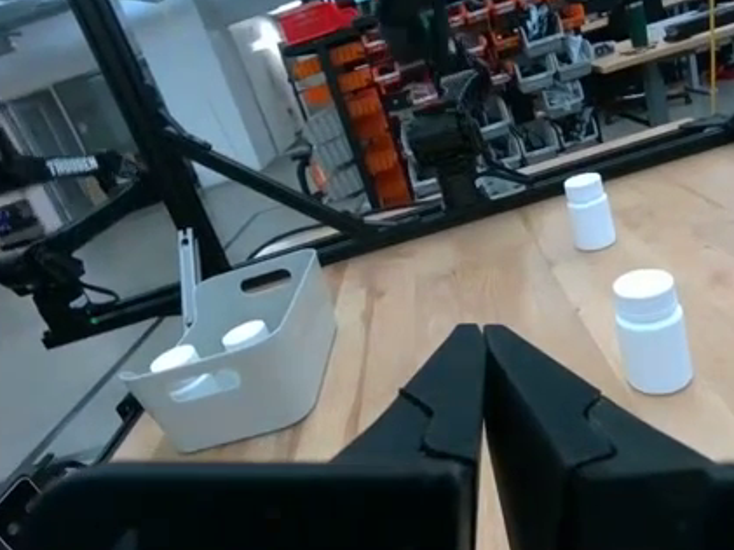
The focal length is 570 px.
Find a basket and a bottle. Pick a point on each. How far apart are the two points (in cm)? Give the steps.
Basket: pixel (312, 20), depth ≈ 264.8 cm
Bottle: pixel (647, 304), depth ≈ 33.7 cm
Difference in the image plane ≈ 128.1 cm
Depth difference = 264.8 − 33.7 = 231.1 cm
Straight-line distance = √(difference in the image plane² + depth difference²) = √(128.1² + 231.1²) = 264.2 cm
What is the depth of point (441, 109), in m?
0.734
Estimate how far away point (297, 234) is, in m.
0.924
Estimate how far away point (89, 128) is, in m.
5.219
